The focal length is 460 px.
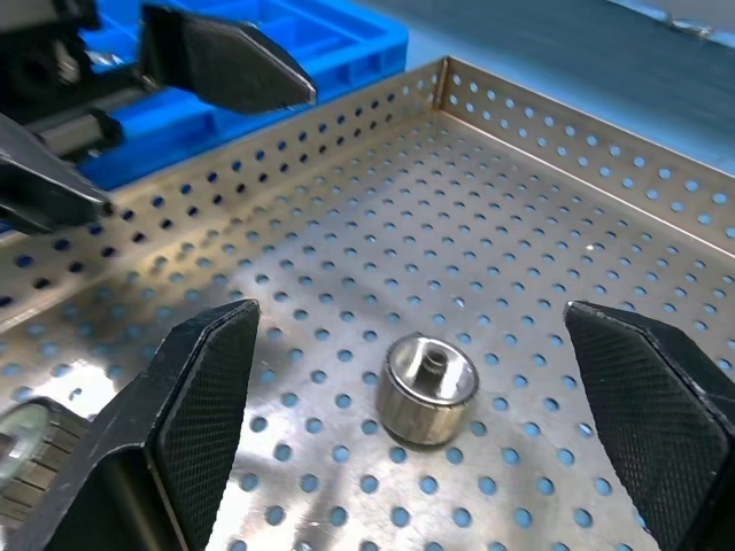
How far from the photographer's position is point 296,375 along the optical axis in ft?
0.614

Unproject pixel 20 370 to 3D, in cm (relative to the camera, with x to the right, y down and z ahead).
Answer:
(-13.8, 3.7, 17.9)

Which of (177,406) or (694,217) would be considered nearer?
(177,406)

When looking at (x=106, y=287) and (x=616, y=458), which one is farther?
(x=106, y=287)

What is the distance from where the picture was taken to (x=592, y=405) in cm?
9.2

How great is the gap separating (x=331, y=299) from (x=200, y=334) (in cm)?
14.2

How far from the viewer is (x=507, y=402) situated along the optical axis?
0.185 meters

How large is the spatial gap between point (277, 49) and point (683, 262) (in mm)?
236

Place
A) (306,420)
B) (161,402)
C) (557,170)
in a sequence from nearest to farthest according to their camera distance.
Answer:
(161,402), (306,420), (557,170)

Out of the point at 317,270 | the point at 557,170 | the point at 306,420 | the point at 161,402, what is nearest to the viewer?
the point at 161,402

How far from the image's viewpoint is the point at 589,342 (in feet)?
0.304

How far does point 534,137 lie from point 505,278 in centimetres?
12.5

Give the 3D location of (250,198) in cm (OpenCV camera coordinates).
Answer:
(-6.4, -4.6, 25.8)

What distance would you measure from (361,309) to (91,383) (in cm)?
11.7

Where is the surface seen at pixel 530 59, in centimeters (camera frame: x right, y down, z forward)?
(14.4, -18.9, 38.6)

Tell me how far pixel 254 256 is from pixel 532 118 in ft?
0.673

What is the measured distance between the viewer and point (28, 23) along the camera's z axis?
0.122m

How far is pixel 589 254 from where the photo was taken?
0.245m

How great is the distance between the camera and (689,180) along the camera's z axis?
0.251 m

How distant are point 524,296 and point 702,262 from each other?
0.109m

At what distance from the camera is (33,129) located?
0.127 m

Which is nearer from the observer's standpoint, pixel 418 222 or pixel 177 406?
pixel 177 406

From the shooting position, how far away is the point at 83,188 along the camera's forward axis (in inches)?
3.56
